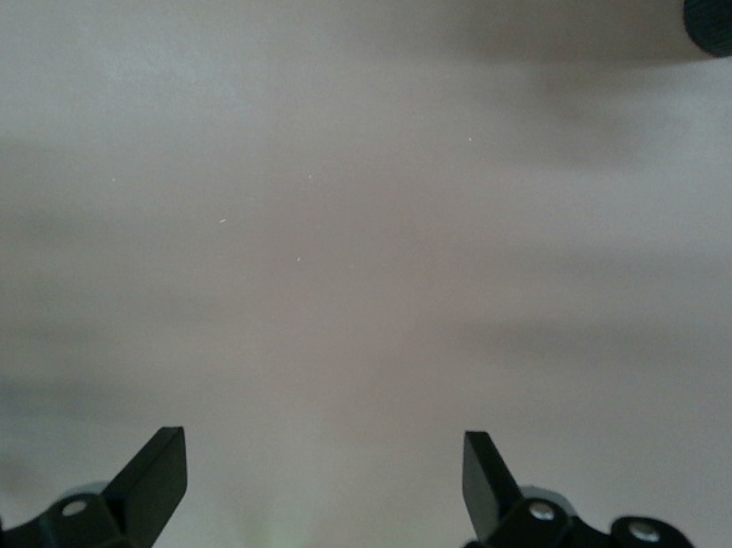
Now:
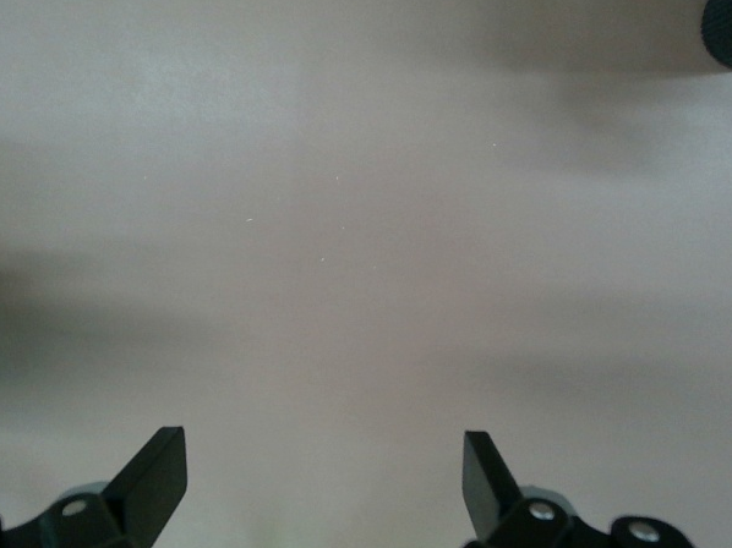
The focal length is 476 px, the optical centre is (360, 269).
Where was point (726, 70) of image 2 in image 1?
[708, 57]
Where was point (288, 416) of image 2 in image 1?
[271, 414]
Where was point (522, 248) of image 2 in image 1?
[500, 244]
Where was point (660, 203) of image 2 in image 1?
[640, 196]
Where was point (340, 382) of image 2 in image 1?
[322, 380]
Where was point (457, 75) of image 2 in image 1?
[431, 67]
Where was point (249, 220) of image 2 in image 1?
[222, 222]
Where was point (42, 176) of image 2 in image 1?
[6, 181]
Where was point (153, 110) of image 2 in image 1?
[117, 110]
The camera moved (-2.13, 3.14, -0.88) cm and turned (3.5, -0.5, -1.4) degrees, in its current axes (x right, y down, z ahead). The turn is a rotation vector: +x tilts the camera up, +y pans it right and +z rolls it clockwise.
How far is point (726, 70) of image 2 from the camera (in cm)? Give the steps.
Same point in image 1: (708, 57)
Lens distortion: small
With the camera's turn undone = (708, 57) rotated by (-3.5, 0.5, 1.4) degrees = (710, 98)
Disparity in y = 98 − 70 = 28 px
Pixels from centre = 98 − 269 = -171 px
Depth = (focal length × move down − pixels from centre × move ahead) / disparity = (476 × 3.14 − (-171) × (-0.88)) / 28 = (1494.64 − 150.48) / 28 = 1344.16 / 28 = 48.0 cm
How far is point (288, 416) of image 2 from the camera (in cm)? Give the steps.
Same point in image 1: (271, 414)
Lens distortion: small
With the camera's turn undone = (271, 414) rotated by (-3.5, 0.5, 1.4) degrees = (270, 444)
Disparity in y = 444 − 416 = 28 px
Pixels from centre = 444 − 269 = 175 px
Depth = (focal length × move down − pixels from centre × move ahead) / disparity = (476 × 3.14 − 175 × (-0.88)) / 28 = (1494.64 − (-154)) / 28 = 1648.64 / 28 = 58.9 cm
